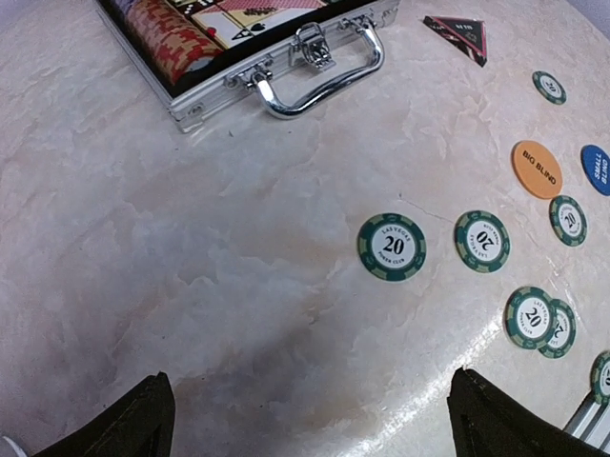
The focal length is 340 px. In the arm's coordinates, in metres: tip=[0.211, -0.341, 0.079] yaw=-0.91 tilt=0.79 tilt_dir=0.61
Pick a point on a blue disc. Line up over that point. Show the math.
Blue disc: at (596, 161)
Going straight down, the gripper lands at: (304, 372)
Gap right in the image: about 0.261 m
Gap up in the image: about 0.138 m
Image right, in the arm's axes = (cos(yaw), sin(yaw)) = (cos(-0.91), sin(-0.91)) = (0.614, -0.790)
Image up, in the arm's axes = (-sin(yaw), cos(yaw)) = (0.790, 0.614)
Move = gap right * image right + gap up * image up = 0.261 * (0.614, -0.790) + 0.138 * (0.790, 0.614) = (0.269, -0.121) m
New position = tip + move = (0.211, -0.341) + (0.269, -0.121) = (0.480, -0.462) m
Distance to move = sqrt(0.269^2 + (-0.121)^2) = 0.295 m
Lined up before moving (within 0.02 m)? 0.295 >= 0.02, so no
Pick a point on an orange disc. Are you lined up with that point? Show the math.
Orange disc: at (535, 164)
Going straight down, the gripper lands at: (304, 372)
Gap right in the image: about 0.175 m
Gap up in the image: about 0.127 m
Image right, in the arm's axes = (cos(yaw), sin(yaw)) = (cos(-0.91), sin(-0.91)) = (0.614, -0.790)
Image up, in the arm's axes = (-sin(yaw), cos(yaw)) = (0.790, 0.614)
Move = gap right * image right + gap up * image up = 0.175 * (0.614, -0.790) + 0.127 * (0.790, 0.614) = (0.208, -0.060) m
New position = tip + move = (0.211, -0.341) + (0.208, -0.060) = (0.419, -0.401) m
Distance to move = sqrt(0.208^2 + (-0.060)^2) = 0.216 m
Lined up (within 0.02 m)? 0.216 >= 0.02, so no
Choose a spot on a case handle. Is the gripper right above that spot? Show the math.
Case handle: at (339, 83)
Going straight down, the gripper lands at: (304, 372)
Gap right in the image: about 0.027 m
Gap up in the image: about 0.180 m
Image right, in the arm's axes = (cos(yaw), sin(yaw)) = (cos(-0.91), sin(-0.91)) = (0.614, -0.790)
Image up, in the arm's axes = (-sin(yaw), cos(yaw)) = (0.790, 0.614)
Move = gap right * image right + gap up * image up = 0.027 * (0.614, -0.790) + 0.180 * (0.790, 0.614) = (0.159, 0.089) m
New position = tip + move = (0.211, -0.341) + (0.159, 0.089) = (0.370, -0.252) m
Distance to move = sqrt(0.159^2 + 0.089^2) = 0.182 m
Lined up (within 0.02 m)? 0.182 >= 0.02, so no
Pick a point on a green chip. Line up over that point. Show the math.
Green chip: at (391, 240)
Going straight down, the gripper lands at: (304, 372)
Gap right in the image: about 0.051 m
Gap up in the image: about 0.072 m
Image right, in the arm's axes = (cos(yaw), sin(yaw)) = (cos(-0.91), sin(-0.91)) = (0.614, -0.790)
Image up, in the arm's axes = (-sin(yaw), cos(yaw)) = (0.790, 0.614)
Move = gap right * image right + gap up * image up = 0.051 * (0.614, -0.790) + 0.072 * (0.790, 0.614) = (0.088, 0.004) m
New position = tip + move = (0.211, -0.341) + (0.088, 0.004) = (0.299, -0.337) m
Distance to move = sqrt(0.088^2 + 0.004^2) = 0.088 m
Lined up before moving (within 0.02 m)? 0.088 >= 0.02, so no
